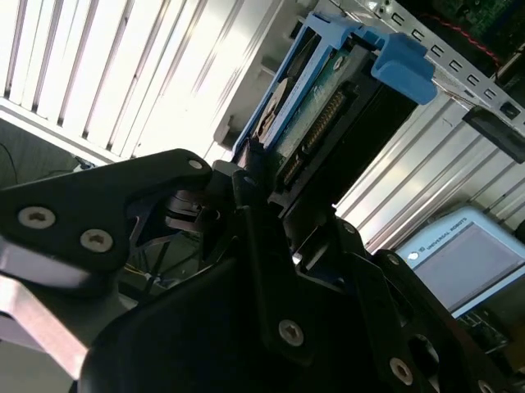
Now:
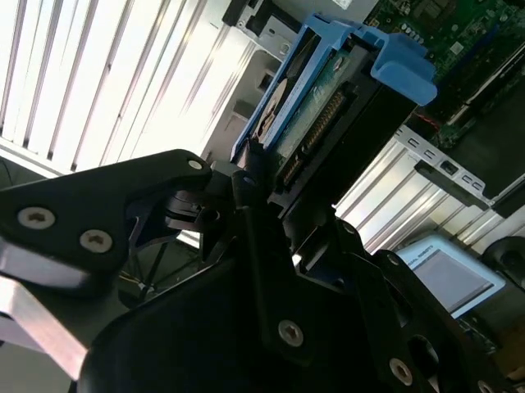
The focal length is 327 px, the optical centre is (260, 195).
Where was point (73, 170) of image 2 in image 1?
[84, 138]
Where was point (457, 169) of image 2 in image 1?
[518, 112]
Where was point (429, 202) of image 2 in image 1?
[462, 172]
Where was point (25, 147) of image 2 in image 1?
[34, 112]
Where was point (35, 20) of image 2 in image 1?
out of view
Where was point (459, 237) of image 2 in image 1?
[492, 211]
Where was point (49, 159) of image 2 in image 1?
[59, 125]
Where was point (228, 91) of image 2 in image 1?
[253, 47]
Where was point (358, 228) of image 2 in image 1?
[385, 200]
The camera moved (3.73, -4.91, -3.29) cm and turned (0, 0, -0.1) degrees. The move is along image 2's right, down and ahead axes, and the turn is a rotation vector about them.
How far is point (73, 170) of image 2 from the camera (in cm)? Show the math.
Same point in image 1: (84, 138)
Lens distortion: small
Corrected for the turn = (84, 138) rotated by (0, 0, 0.1) degrees = (84, 138)
Disparity in y = 138 − 170 = -32 px
Pixels from centre = 138 − 195 = -57 px
Depth = (focal length × move down − pixels from centre × move ahead) ÷ disparity = (327 × (-4.91) − (-57) × (-3.29)) ÷ (-32) = (-1605.57 − 187.53) ÷ (-32) = -1793.1 ÷ (-32) = 56.0 cm
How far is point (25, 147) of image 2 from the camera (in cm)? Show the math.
Same point in image 1: (34, 112)
Lens distortion: small
Corrected for the turn = (34, 112) rotated by (0, 0, 0.1) degrees = (34, 112)
Disparity in y = 112 − 147 = -35 px
Pixels from centre = 112 − 195 = -83 px
Depth = (focal length × move down − pixels from centre × move ahead) ÷ disparity = (327 × (-4.91) − (-83) × (-3.29)) ÷ (-35) = (-1605.57 − 273.07) ÷ (-35) = -1878.64 ÷ (-35) = 53.7 cm
